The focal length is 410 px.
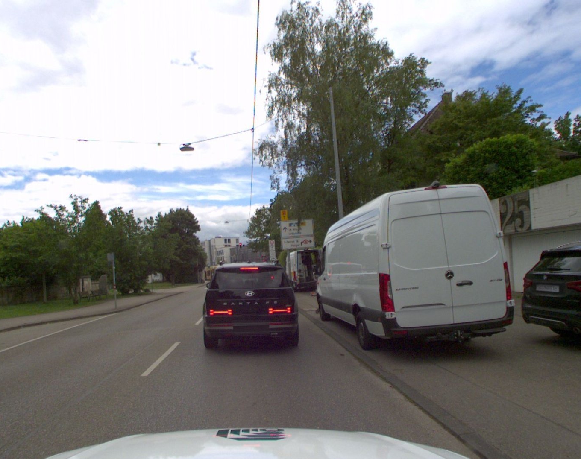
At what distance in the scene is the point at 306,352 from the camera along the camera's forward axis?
7554mm

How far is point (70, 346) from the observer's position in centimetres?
888

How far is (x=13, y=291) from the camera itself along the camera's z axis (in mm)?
26171

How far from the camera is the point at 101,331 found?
37.3 feet

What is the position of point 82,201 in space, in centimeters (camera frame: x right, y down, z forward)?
(-1216, -158, 2307)

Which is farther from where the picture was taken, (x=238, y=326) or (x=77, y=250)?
(x=77, y=250)

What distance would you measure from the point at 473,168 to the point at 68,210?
71.4 ft

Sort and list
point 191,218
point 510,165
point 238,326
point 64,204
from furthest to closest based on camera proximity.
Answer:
point 191,218 > point 64,204 > point 510,165 > point 238,326

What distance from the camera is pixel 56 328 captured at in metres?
13.2

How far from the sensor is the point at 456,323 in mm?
6248

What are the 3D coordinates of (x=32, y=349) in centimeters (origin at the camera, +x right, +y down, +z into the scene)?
(-617, 279, 901)

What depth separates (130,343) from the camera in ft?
28.6

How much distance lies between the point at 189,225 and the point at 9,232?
128 ft

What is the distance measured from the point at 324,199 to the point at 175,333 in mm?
14928

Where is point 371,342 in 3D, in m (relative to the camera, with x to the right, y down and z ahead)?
(1.39, 2.01, 7.43)

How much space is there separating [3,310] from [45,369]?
61.2 feet

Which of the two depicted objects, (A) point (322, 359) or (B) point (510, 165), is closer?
(A) point (322, 359)

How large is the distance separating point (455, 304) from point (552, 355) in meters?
1.52

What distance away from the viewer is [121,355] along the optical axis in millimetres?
7148

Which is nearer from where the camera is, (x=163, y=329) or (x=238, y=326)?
(x=238, y=326)

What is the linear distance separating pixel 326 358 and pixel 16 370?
5.41 metres

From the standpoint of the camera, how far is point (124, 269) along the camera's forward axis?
33.2 meters

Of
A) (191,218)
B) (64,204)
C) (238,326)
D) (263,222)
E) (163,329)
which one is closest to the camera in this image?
(238,326)
